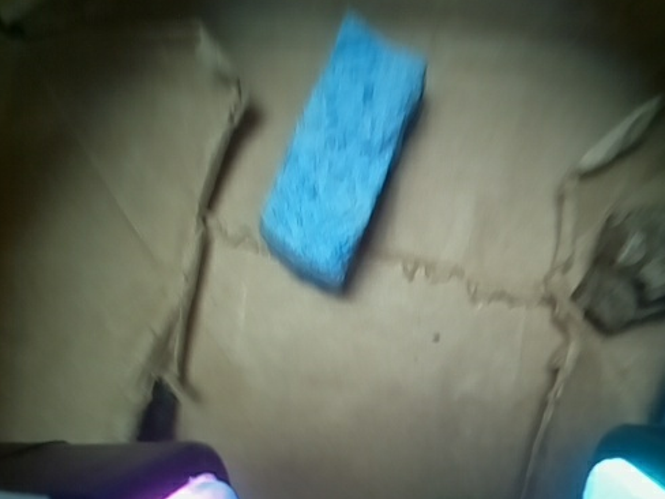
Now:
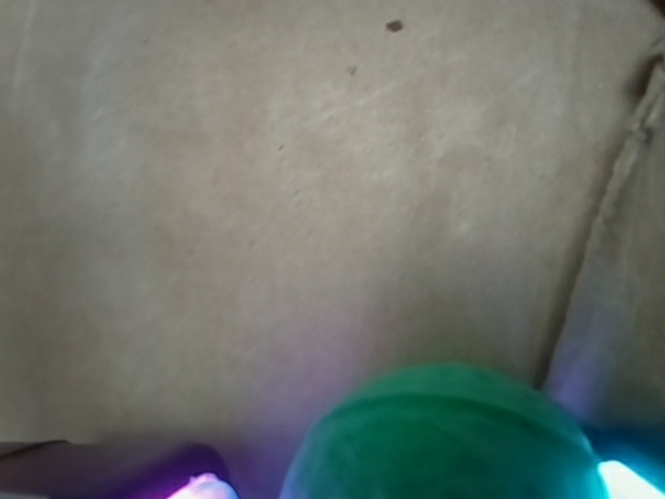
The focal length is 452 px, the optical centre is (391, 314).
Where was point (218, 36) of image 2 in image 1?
[350, 336]
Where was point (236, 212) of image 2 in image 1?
[355, 422]
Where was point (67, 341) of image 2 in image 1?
[255, 485]
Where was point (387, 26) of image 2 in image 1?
[433, 338]
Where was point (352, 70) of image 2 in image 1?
[415, 358]
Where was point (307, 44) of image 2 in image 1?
[394, 344]
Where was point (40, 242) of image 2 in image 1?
[245, 431]
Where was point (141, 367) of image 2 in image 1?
out of view
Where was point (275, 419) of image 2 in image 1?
out of view
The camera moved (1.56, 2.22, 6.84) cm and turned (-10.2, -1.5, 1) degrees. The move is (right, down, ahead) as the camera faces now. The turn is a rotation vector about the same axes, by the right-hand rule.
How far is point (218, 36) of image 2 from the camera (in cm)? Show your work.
Match in image 1: (350, 336)
Lens distortion: too large to triangulate
Estimated depth: about 6.0 cm
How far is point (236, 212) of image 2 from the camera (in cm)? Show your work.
Match in image 1: (355, 422)
Lens distortion: small
With the camera's turn undone = (355, 422) rotated by (10.2, 1.5, -1) degrees = (369, 340)
Parallax in x = 369 - 236 = 133 px
Pixels from centre = 369 - 391 = -22 px
Depth = (focal length * move right - pixels from centre * move ahead) / parallax = (452 * 1.56 - (-22) * 6.84) / 133 = (705.12 - (-150.48)) / 133 = 855.6 / 133 = 6.4 cm
